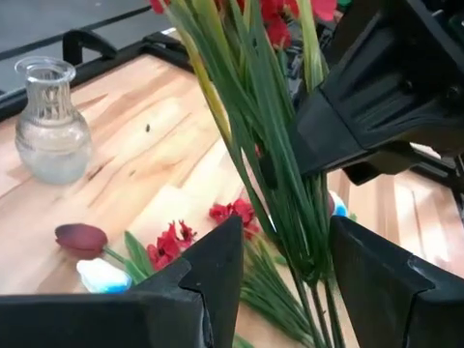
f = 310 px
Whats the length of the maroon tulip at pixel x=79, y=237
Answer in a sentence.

The overall length of the maroon tulip at pixel x=79, y=237 works out to 1.9 in.

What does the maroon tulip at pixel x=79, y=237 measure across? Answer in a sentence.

The estimated width of the maroon tulip at pixel x=79, y=237 is 1.2 in.

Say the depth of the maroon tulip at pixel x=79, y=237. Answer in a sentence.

The maroon tulip at pixel x=79, y=237 has a depth from the camera of 11.9 in.

